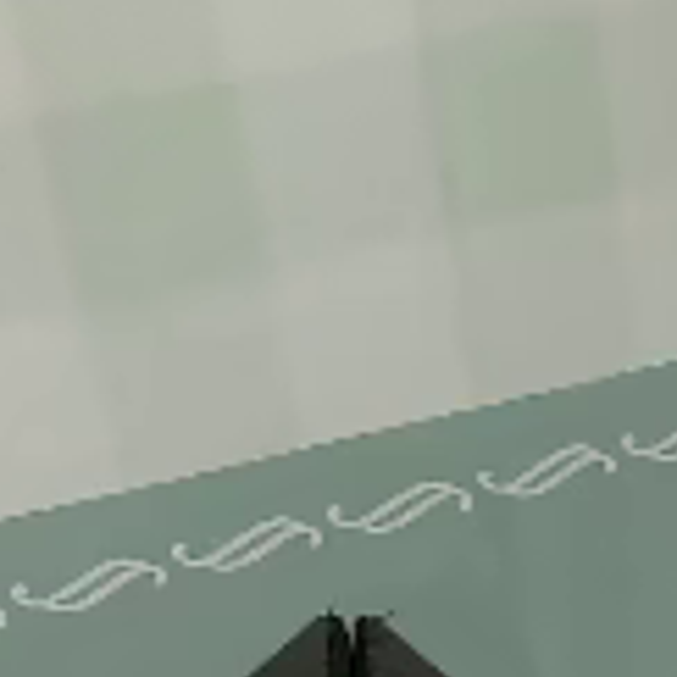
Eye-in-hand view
**Question:** Estimate the distance from the camera to the spot at (480, 30). I need it in metres.
**Answer:** That's 0.278 meters.

**Question:** Measure how far the spot at (624, 496) and the spot at (491, 52) are from each other. I need it in metres.
**Answer:** 0.106 meters

**Question:** What's the camera depth reading for the spot at (624, 496) (metres)?
**Answer:** Looks like 0.308 meters.

**Question:** Straight-line distance, the spot at (618, 396) to the spot at (341, 147) (metres)?
**Answer:** Estimated: 0.086 meters.

**Question:** depth from camera for the spot at (324, 496)
I need it in metres.
**Answer:** The camera is 0.294 meters from the spot at (324, 496).

**Question:** Tell me the distance from the viewpoint to the spot at (491, 52). I need it in metres.
**Answer:** The depth is 0.280 meters.

